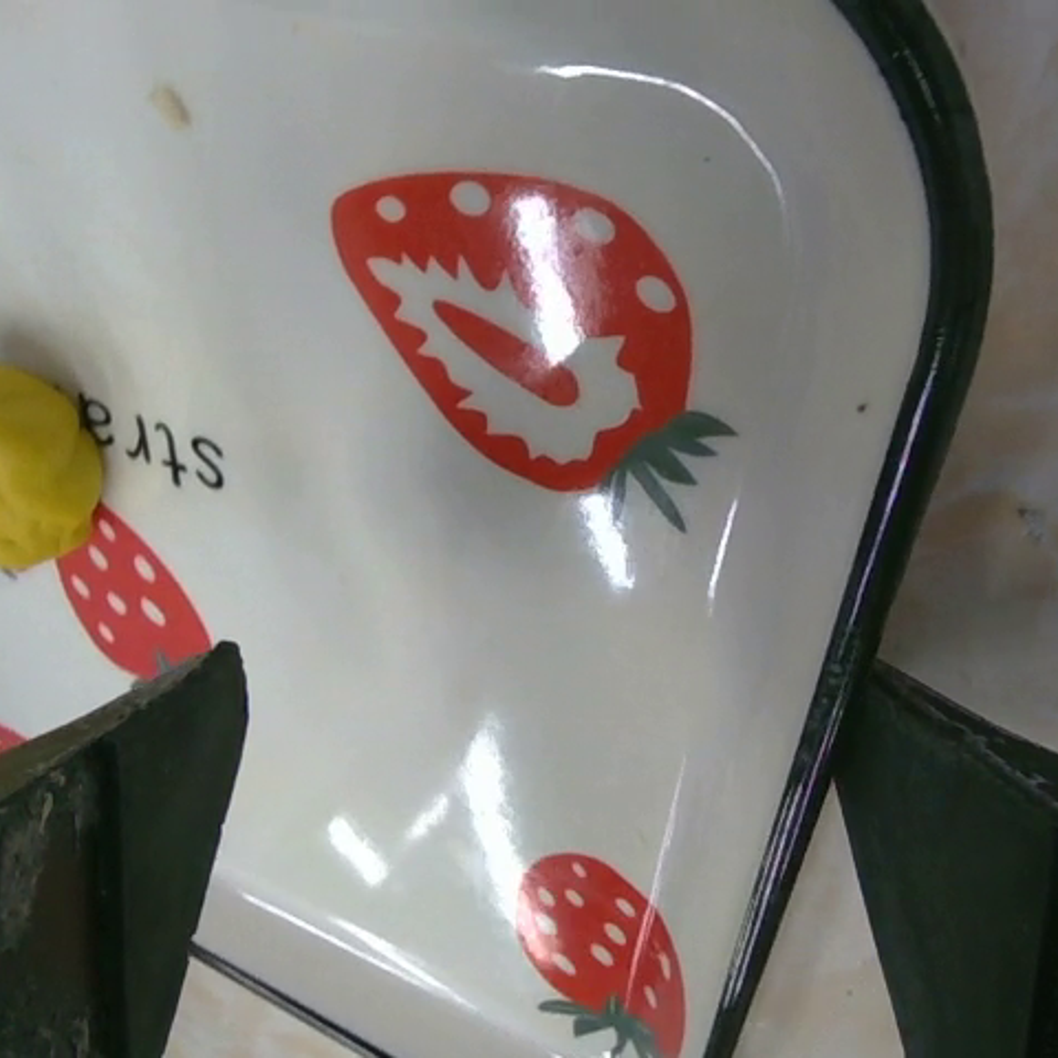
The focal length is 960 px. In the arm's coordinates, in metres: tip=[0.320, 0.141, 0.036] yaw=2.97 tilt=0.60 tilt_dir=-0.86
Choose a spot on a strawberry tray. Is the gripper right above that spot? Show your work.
Strawberry tray: pixel (490, 285)
Where the gripper would land: (580, 615)
Offset right in the picture: about -0.014 m
Offset up in the picture: about 0.054 m
Picture right, in the arm's axes = (cos(yaw), sin(yaw)) = (cos(2.97), sin(2.97)) = (-0.985, 0.171)
Picture up, in the arm's axes = (-sin(yaw), cos(yaw)) = (-0.171, -0.985)
Move = offset right * picture right + offset up * picture up = -0.014 * (-0.985, 0.171) + 0.054 * (-0.171, -0.985) = (0.005, -0.056) m
New position = tip + move = (0.320, 0.141) + (0.005, -0.056) = (0.325, 0.085) m
Distance to move = sqrt(0.005^2 + (-0.056)^2) = 0.056 m
Lined up (within 0.02 m)? 0.056 >= 0.02, so no
